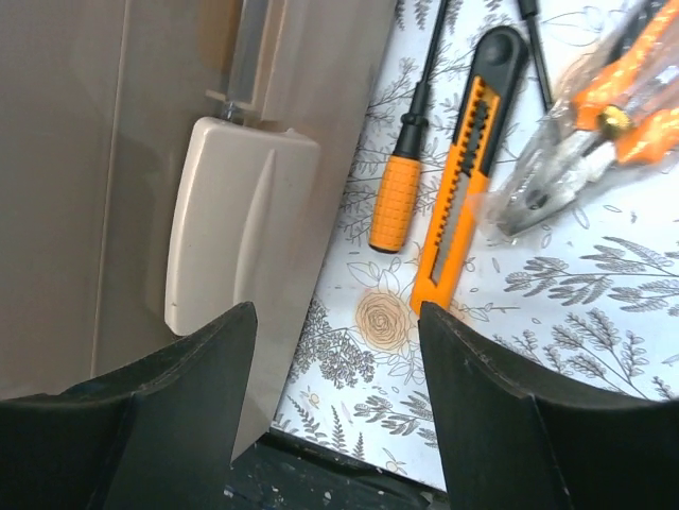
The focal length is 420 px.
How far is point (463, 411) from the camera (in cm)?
10.0
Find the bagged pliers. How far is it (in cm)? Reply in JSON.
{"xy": [626, 116], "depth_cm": 16.4}
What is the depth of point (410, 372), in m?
0.268
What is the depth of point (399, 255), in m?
0.260
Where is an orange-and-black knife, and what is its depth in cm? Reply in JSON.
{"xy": [501, 55], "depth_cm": 19.8}
